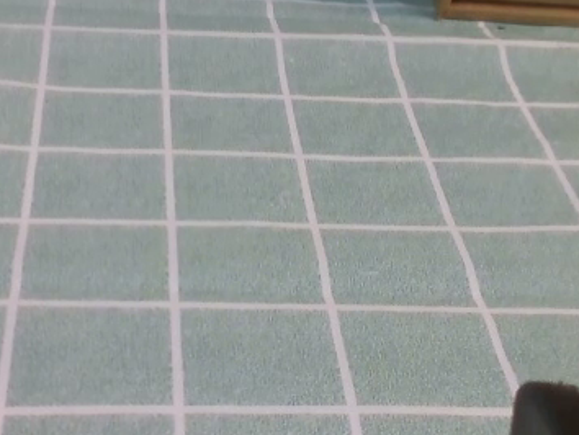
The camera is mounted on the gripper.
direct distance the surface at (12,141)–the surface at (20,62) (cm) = 3.4
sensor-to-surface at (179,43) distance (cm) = 26.3
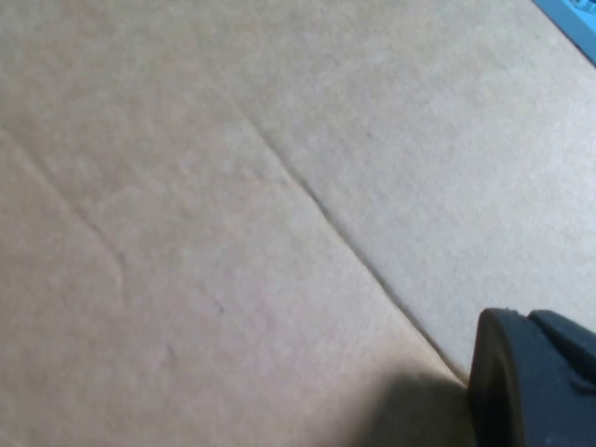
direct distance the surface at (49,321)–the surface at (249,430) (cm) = 4.2
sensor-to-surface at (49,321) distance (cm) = 11.0
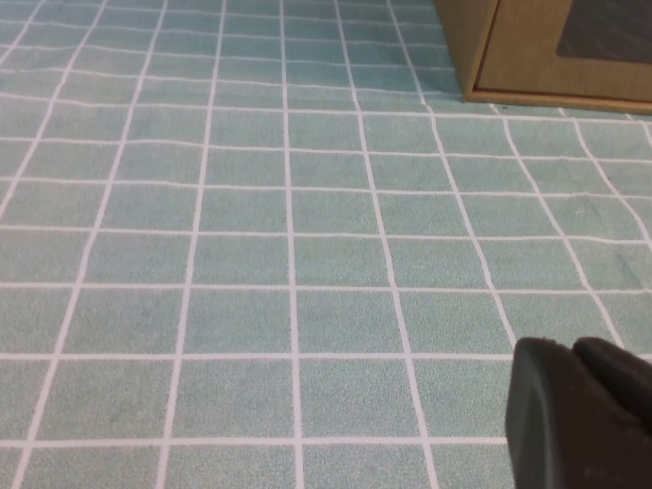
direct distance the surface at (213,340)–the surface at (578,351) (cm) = 9.5
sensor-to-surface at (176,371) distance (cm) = 16.3
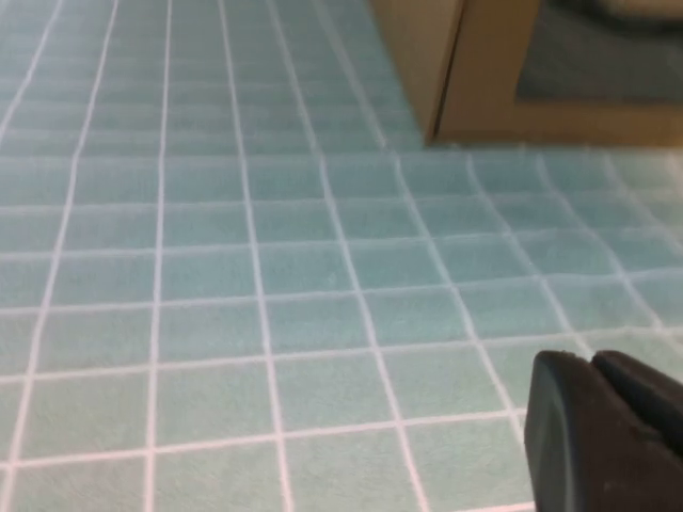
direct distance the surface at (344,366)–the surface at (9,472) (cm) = 8.3
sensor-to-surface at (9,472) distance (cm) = 14.7
